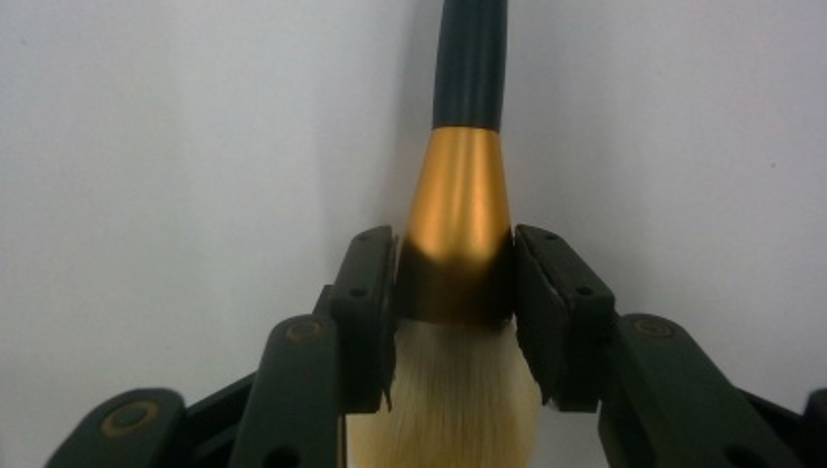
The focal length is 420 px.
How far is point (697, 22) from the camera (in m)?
0.120
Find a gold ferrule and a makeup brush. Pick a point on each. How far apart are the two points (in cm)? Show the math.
Gold ferrule: pixel (455, 273), depth ≈ 8.2 cm
Makeup brush: pixel (461, 420), depth ≈ 8.0 cm
Gap in the image plane ≈ 2.8 cm
Depth gap = 8.2 - 8.0 = 0.2 cm
Straight-line distance = √(gap in the image plane² + depth gap²) = √(2.8² + 0.2²) = 2.8 cm
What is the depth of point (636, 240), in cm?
12.6
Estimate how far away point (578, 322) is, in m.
0.067
